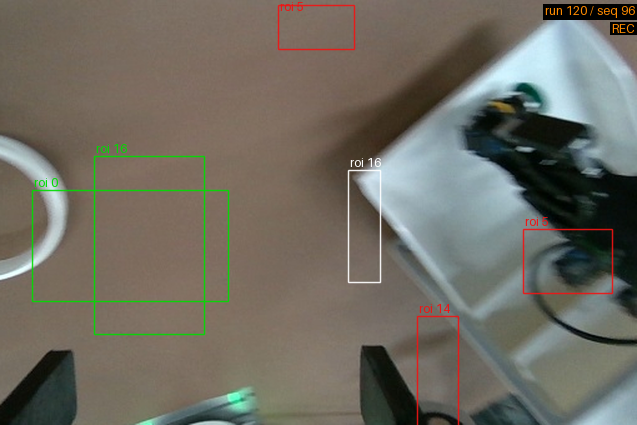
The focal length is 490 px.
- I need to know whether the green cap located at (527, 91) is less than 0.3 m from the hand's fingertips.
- No
